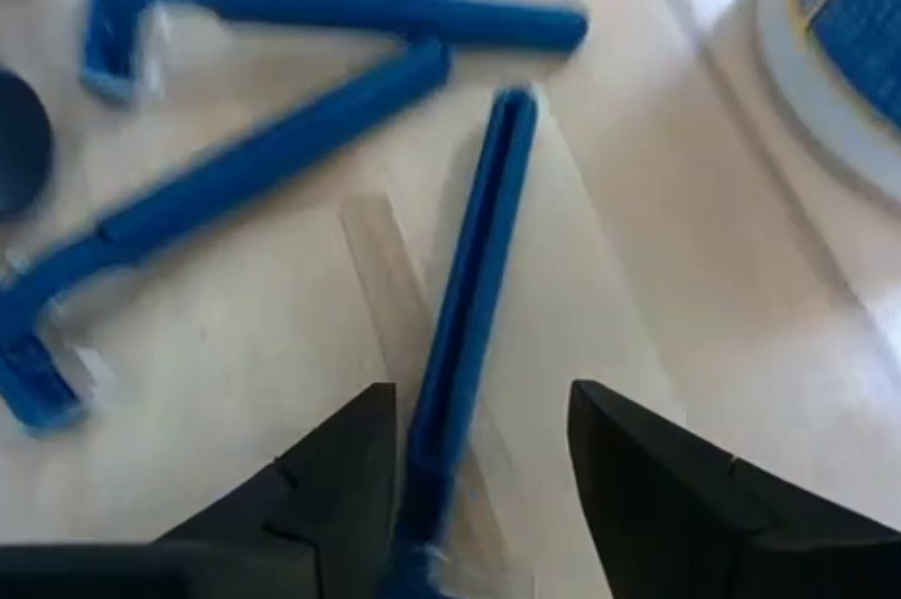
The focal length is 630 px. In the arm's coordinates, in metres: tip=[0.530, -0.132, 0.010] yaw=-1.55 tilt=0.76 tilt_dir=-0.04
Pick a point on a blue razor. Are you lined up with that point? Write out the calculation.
Blue razor: pixel (468, 333)
Going straight down, the gripper lands at: (485, 432)
Gap right in the picture ~ -0.005 m
Gap up in the picture ~ 0.017 m
Picture right, in the arm's axes = (cos(yaw), sin(yaw)) = (cos(-1.55), sin(-1.55)) = (0.021, -1.000)
Picture up, in the arm's axes = (-sin(yaw), cos(yaw)) = (1.000, 0.021)
Move = gap right * picture right + gap up * picture up = -0.005 * (0.021, -1.000) + 0.017 * (1.000, 0.021) = (0.017, 0.005) m
Target = tip + move = (0.530, -0.132) + (0.017, 0.005) = (0.547, -0.127) m
Length of the move = sqrt(0.017**2 + 0.005**2) = 0.018 m
Lined up (within 0.02 m)? 0.018 < 0.02, so yes
